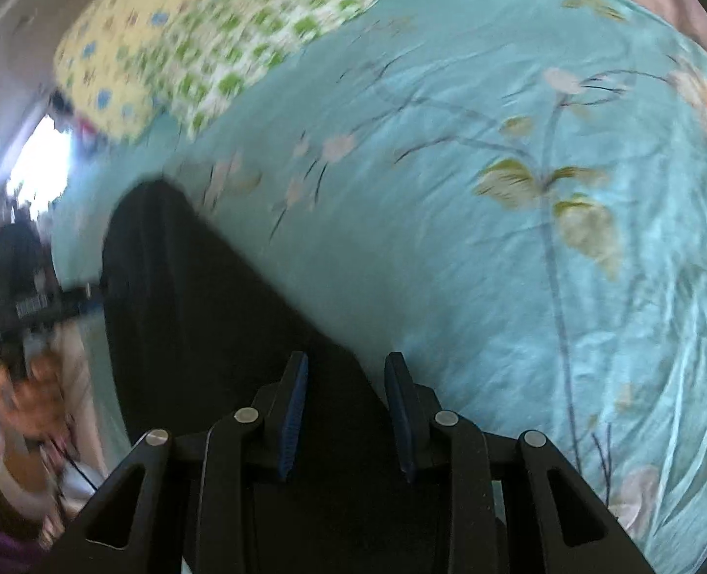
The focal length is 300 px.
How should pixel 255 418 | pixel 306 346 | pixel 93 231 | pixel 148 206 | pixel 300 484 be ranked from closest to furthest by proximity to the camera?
pixel 255 418
pixel 300 484
pixel 306 346
pixel 148 206
pixel 93 231

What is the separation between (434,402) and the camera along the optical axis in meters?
0.089

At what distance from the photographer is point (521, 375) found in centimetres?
9.8

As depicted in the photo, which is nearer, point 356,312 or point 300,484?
point 300,484

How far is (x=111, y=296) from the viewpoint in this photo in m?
0.193

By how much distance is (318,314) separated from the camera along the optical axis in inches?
5.71

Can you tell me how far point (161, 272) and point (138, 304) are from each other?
3.2 centimetres

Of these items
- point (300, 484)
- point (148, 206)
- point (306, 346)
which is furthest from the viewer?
point (148, 206)

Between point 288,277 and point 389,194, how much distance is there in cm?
7.1

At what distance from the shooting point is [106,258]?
21.4cm

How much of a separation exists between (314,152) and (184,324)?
0.144 meters

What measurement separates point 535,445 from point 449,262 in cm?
8.4

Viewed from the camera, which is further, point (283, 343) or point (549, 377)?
point (283, 343)

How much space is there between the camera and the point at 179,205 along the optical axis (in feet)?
0.648

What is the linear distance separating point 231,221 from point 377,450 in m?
0.182

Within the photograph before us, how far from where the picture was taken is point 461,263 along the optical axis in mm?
125

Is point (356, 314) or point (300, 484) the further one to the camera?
point (356, 314)

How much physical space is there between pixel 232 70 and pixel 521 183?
0.389 meters

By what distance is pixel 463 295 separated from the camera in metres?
0.120

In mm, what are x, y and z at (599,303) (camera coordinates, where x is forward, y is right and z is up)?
(92, 100, -7)

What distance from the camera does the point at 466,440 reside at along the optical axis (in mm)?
68

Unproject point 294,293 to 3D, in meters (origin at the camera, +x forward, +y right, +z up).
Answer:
(0.156, -0.031, -0.003)

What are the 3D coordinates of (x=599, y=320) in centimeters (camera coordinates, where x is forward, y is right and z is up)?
(9.0, 9.9, -1.4)
